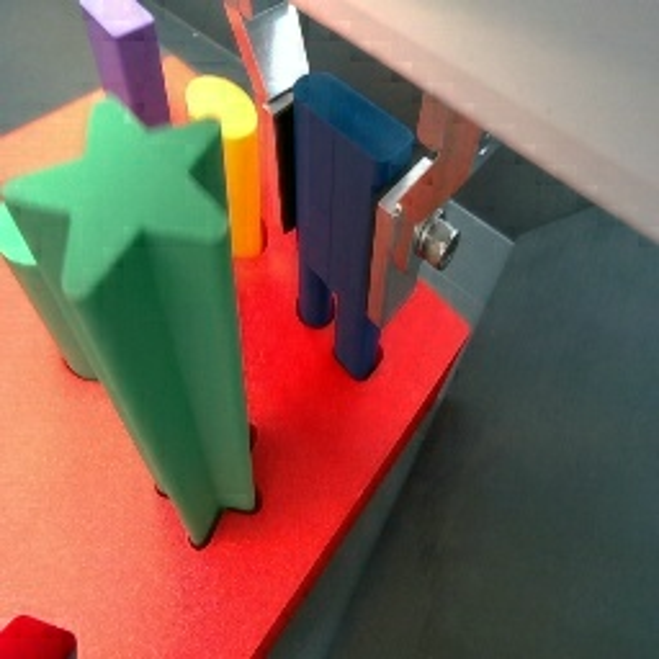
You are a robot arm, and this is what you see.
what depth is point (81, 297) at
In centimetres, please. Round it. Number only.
6
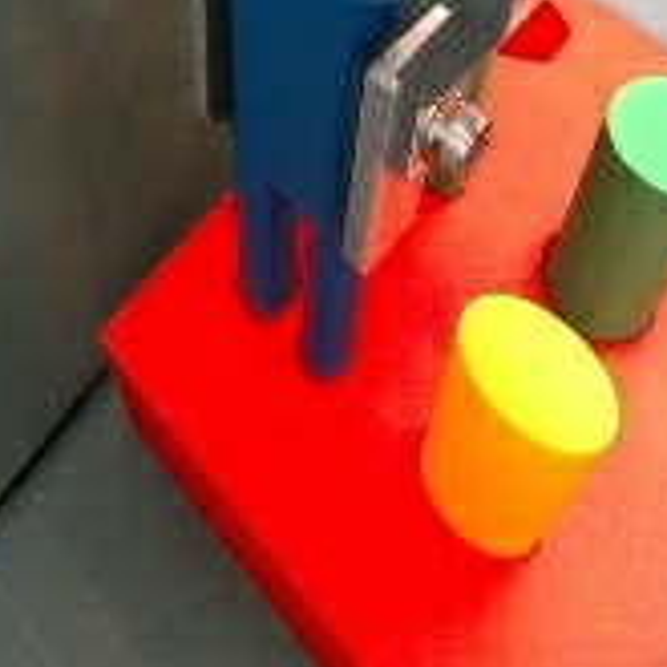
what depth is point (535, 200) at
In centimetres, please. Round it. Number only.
22
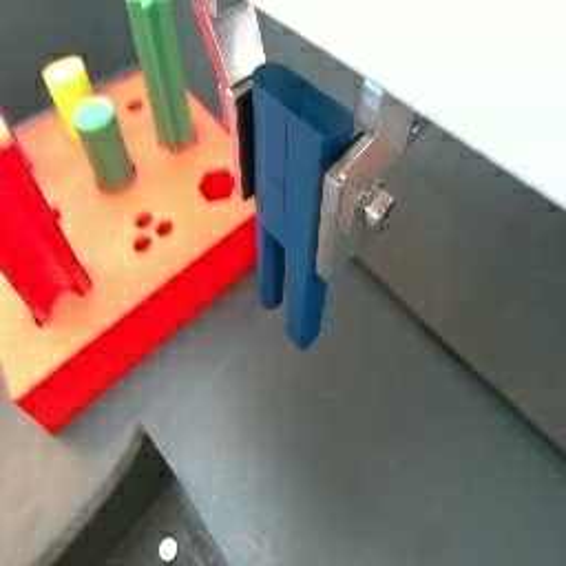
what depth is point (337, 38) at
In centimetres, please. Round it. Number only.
8
